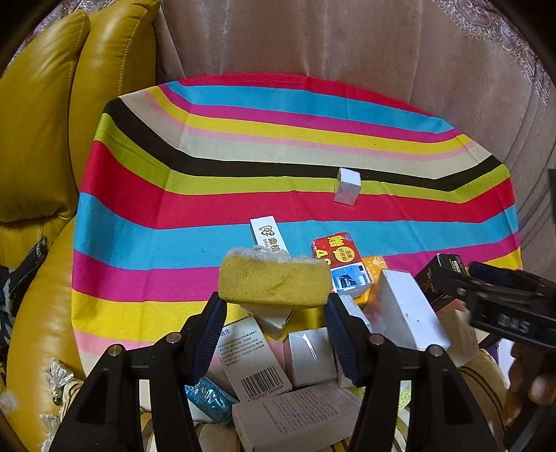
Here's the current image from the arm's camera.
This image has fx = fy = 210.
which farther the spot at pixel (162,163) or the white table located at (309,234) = White table not found.
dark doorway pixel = No dark doorway in view.
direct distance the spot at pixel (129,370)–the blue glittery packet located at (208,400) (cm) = 9.0
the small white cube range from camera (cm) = 29.1
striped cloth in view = Yes.
